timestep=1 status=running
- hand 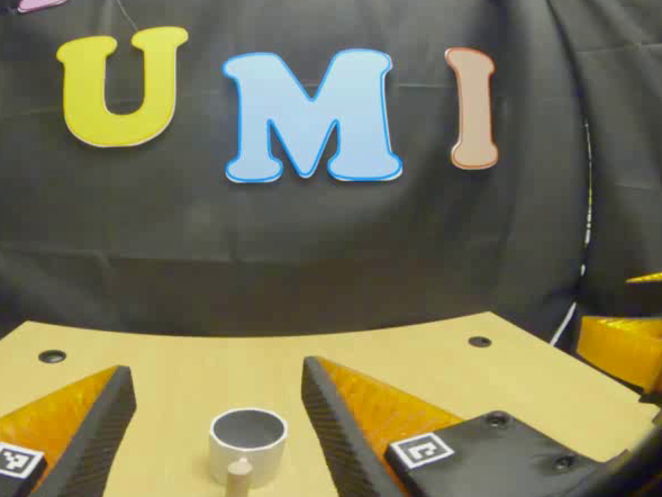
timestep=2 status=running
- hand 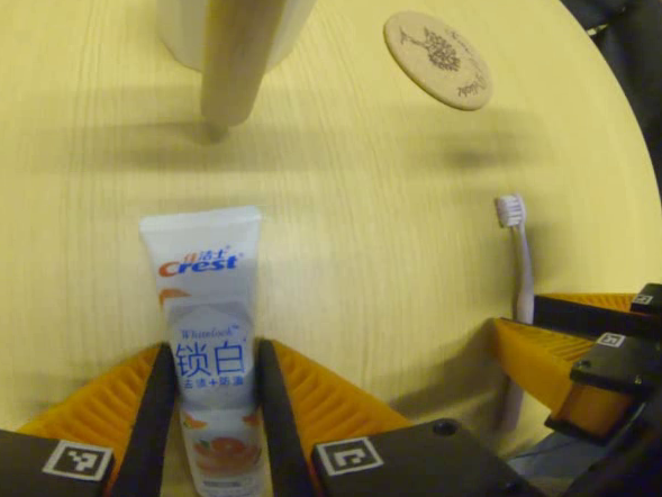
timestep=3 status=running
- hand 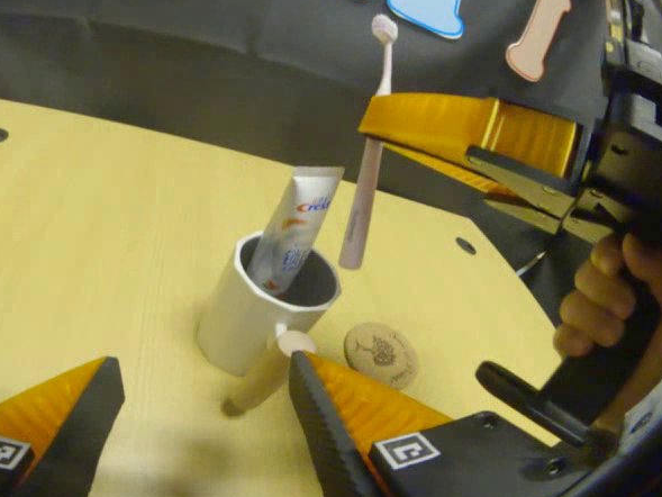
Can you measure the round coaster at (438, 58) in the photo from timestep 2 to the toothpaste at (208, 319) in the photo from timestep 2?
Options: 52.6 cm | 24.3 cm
24.3 cm
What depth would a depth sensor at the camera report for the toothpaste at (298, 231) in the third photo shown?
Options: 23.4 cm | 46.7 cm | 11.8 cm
23.4 cm
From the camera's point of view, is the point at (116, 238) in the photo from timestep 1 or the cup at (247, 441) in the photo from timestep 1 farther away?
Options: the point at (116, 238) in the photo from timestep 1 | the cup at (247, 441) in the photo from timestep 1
the point at (116, 238) in the photo from timestep 1
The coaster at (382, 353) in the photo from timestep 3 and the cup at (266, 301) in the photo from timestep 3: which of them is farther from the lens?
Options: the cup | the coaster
the coaster
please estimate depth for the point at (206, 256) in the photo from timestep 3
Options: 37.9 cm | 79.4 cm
37.9 cm
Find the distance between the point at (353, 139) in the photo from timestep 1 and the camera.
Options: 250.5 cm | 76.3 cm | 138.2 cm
76.3 cm
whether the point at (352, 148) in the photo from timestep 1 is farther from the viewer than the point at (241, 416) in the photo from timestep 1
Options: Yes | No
Yes
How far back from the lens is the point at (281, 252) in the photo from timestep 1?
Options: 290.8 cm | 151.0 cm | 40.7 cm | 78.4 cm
78.4 cm
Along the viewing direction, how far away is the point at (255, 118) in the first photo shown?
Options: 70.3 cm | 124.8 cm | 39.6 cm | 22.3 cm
70.3 cm
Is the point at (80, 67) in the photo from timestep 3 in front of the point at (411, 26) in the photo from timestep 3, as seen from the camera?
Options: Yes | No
Yes
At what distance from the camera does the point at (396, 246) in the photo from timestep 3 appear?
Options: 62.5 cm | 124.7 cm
62.5 cm
